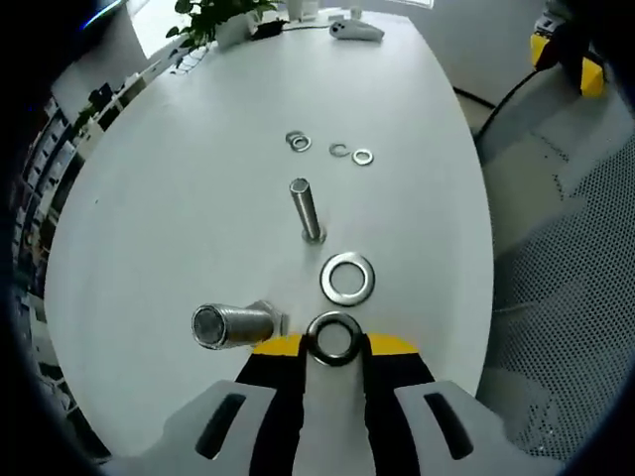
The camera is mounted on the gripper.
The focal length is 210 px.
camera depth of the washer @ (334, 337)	5 inches
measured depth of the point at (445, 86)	9 inches
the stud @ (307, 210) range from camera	4 inches
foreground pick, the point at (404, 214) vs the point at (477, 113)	the point at (404, 214)
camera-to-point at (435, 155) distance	7 inches
